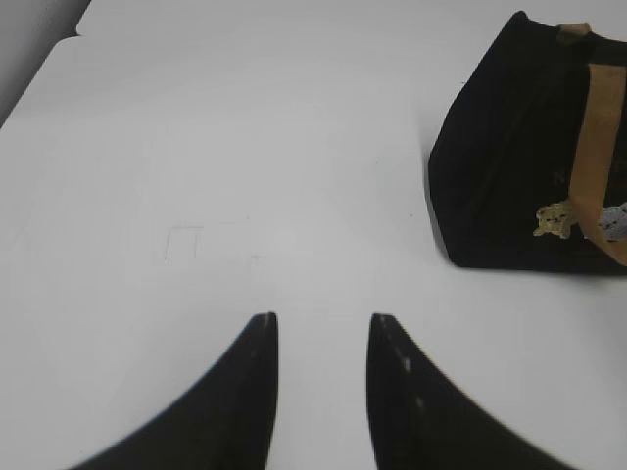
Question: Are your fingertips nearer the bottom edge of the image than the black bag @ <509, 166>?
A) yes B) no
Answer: A)

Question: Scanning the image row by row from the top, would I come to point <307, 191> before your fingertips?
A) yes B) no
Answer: A)

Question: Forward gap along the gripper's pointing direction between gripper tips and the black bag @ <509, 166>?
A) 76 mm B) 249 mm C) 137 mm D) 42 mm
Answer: B)

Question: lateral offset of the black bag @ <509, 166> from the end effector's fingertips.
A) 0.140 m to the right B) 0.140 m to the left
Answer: A)

